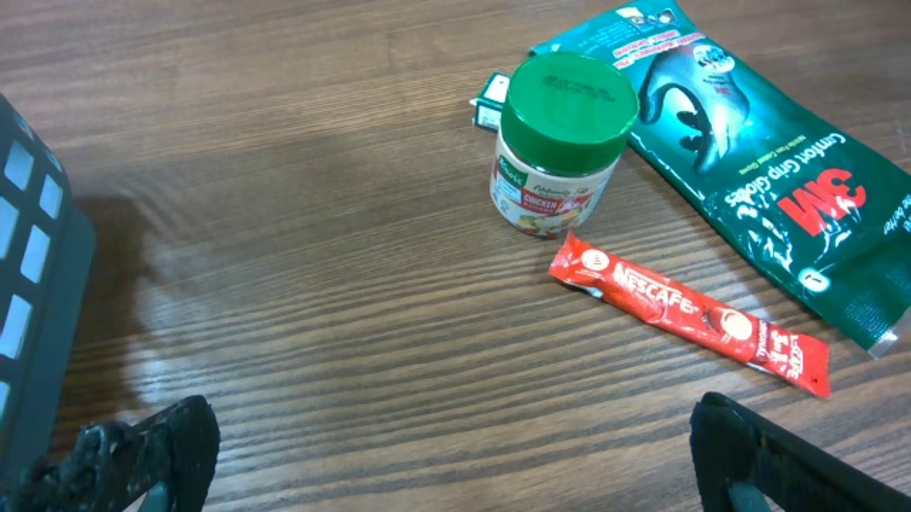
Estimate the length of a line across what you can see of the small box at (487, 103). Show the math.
Real size ≈ 3.7 cm
Endpoints: (482, 127), (494, 73)
Apparent size = sqrt((494 - 482)^2 + (127 - 73)^2) = 55 px
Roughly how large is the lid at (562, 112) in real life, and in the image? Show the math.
Real size ≈ 6.0 cm
Endpoints: (508, 94), (626, 133)
Apparent size = sqrt((626 - 508)^2 + (133 - 94)^2) = 124 px
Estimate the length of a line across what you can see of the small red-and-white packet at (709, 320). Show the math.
Real size ≈ 15.2 cm
Endpoints: (557, 255), (827, 372)
Apparent size = sqrt((827 - 557)^2 + (372 - 255)^2) = 294 px
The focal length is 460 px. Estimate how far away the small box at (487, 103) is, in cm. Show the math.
Distance from the camera = focal length * real size / apparent size = 460 * 3.7 / 55 = 30.9 cm
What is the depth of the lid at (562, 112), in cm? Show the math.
Distance from the camera = focal length * real size / apparent size = 460 * 6.0 / 124 = 22.3 cm
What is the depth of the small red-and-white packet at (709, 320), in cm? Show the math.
Distance from the camera = focal length * real size / apparent size = 460 * 15.2 / 294 = 23.8 cm
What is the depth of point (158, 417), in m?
0.081
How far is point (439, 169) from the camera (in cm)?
30.6
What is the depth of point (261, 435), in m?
0.224
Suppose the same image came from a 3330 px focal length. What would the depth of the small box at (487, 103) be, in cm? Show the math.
Distance from the camera = focal length * real size / apparent size = 3330 * 3.7 / 55 = 224.0 cm
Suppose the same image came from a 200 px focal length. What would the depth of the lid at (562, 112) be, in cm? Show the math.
Distance from the camera = focal length * real size / apparent size = 200 * 6.0 / 124 = 9.7 cm
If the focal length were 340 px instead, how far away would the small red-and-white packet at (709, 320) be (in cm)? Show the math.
Distance from the camera = focal length * real size / apparent size = 340 * 15.2 / 294 = 17.6 cm
